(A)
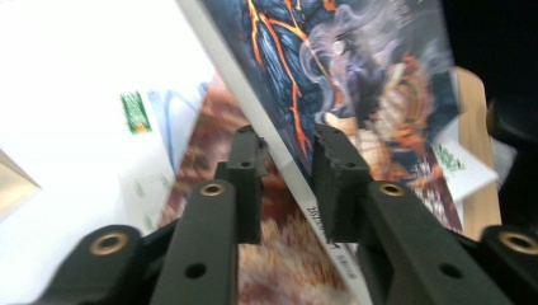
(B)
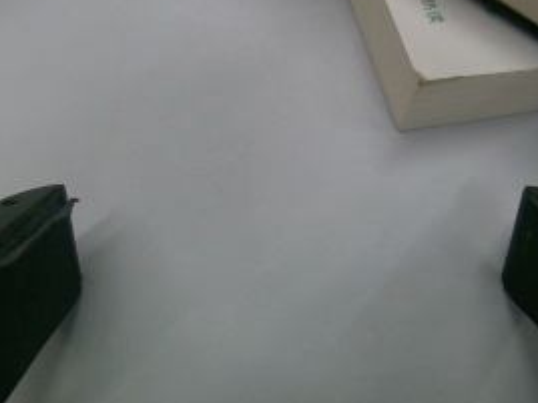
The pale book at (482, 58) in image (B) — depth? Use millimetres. ~98 mm
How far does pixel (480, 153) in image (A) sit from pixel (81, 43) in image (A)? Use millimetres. ~433 mm
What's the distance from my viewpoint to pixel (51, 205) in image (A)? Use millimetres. ~169 mm
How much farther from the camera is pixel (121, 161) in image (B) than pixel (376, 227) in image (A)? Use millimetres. 39 mm
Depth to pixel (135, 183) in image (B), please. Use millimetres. ~103 mm
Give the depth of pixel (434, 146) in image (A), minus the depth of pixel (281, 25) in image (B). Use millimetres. 108 mm
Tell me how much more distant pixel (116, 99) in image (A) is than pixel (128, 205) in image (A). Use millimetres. ~54 mm
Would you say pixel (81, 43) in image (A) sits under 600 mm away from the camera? yes
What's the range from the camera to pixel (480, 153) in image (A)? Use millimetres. ~292 mm
